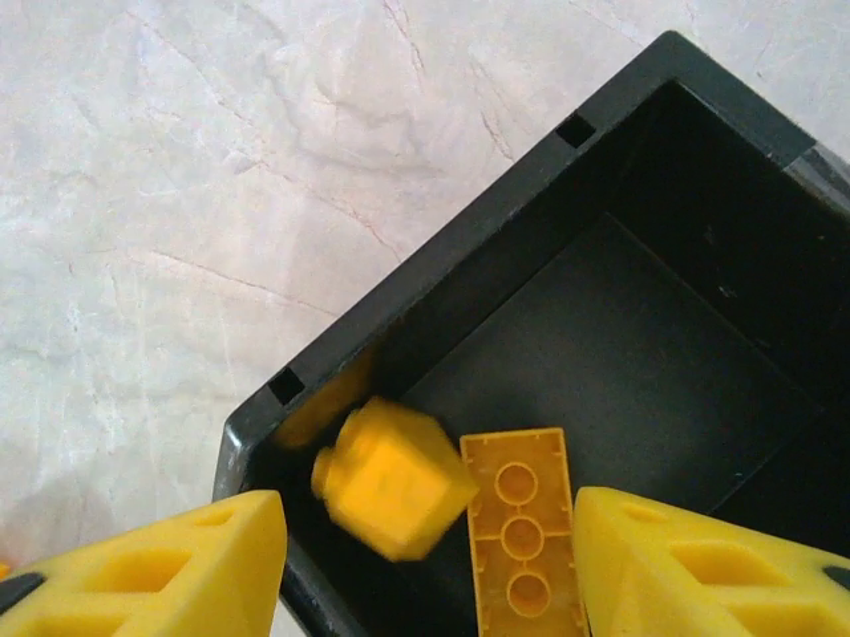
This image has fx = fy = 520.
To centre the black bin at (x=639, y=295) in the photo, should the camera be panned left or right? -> right
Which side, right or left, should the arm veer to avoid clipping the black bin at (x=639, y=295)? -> left
